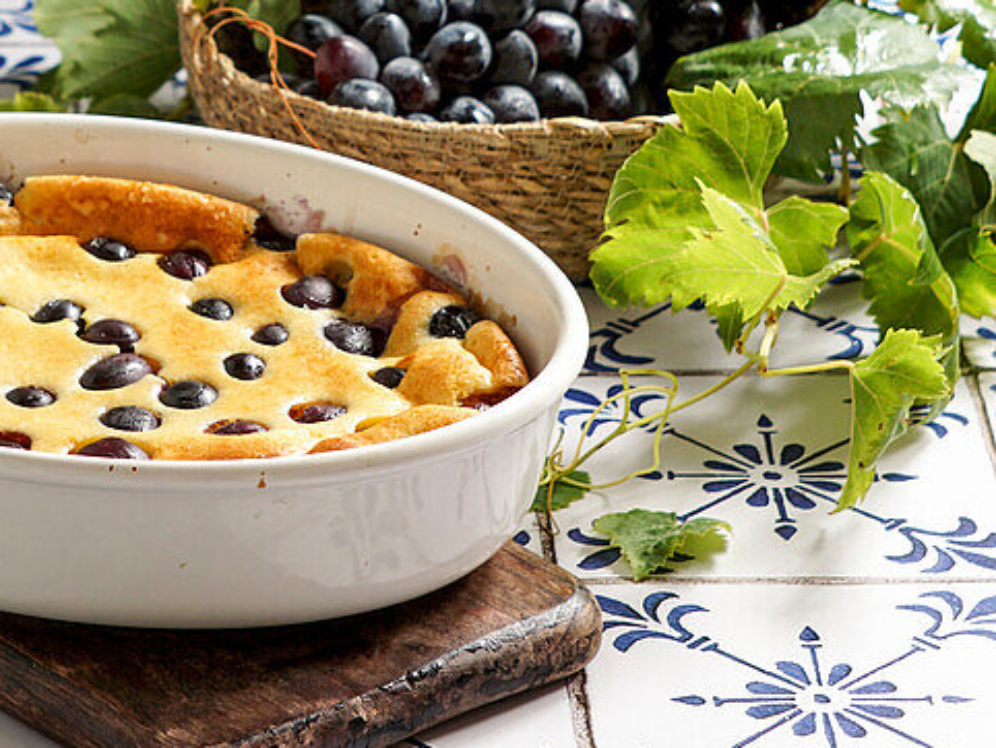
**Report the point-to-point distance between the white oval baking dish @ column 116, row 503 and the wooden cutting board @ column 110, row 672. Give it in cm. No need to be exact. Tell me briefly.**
My estimate is 6 cm.

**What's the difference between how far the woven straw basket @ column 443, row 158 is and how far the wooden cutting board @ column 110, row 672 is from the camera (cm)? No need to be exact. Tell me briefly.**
It's 19 cm deeper.

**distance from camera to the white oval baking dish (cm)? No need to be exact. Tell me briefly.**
I'd say 98 cm.

